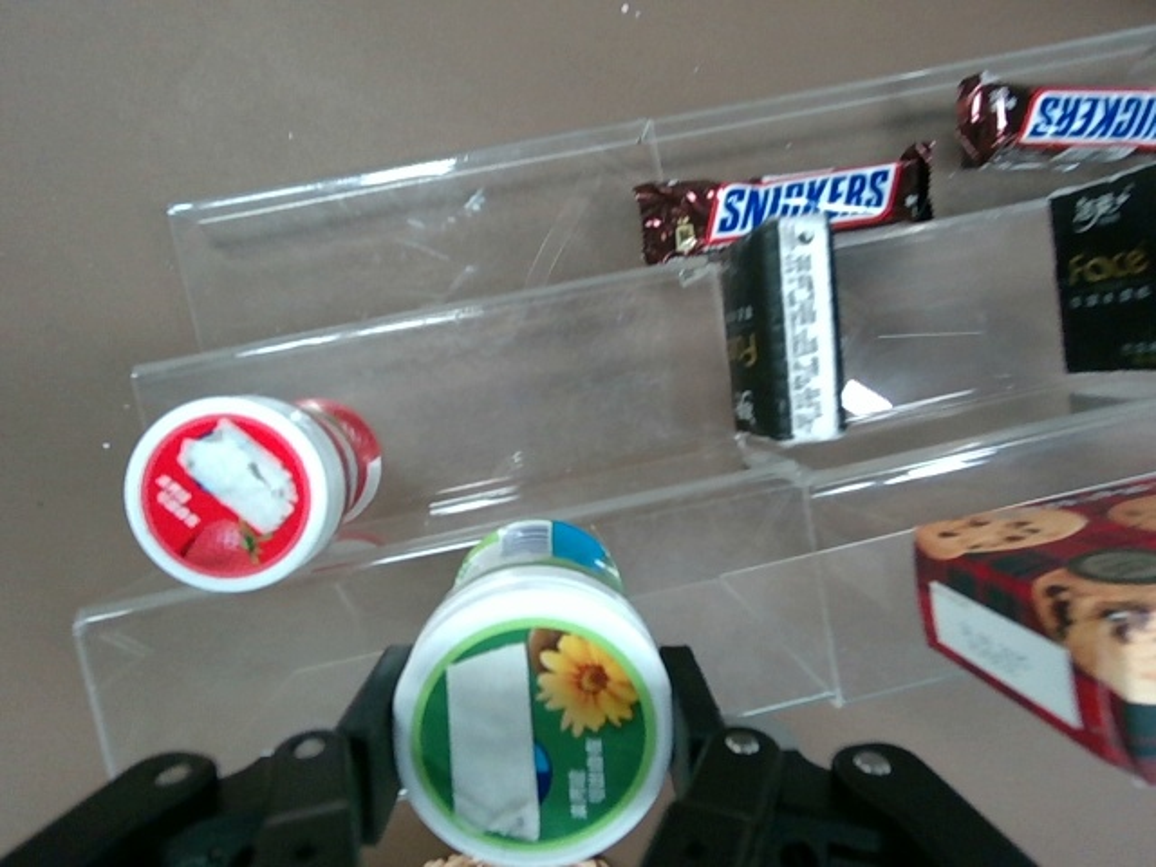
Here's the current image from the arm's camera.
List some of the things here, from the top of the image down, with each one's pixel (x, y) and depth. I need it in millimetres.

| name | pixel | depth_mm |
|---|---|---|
| snickers chocolate bar | [999, 123] | 329 |
| snickers chocolate bar | [678, 217] | 328 |
| small black box | [1104, 233] | 260 |
| small black box | [779, 282] | 228 |
| clear acrylic display rack | [492, 316] | 288 |
| white red-lidded jar | [237, 494] | 189 |
| red cookie box | [1052, 602] | 163 |

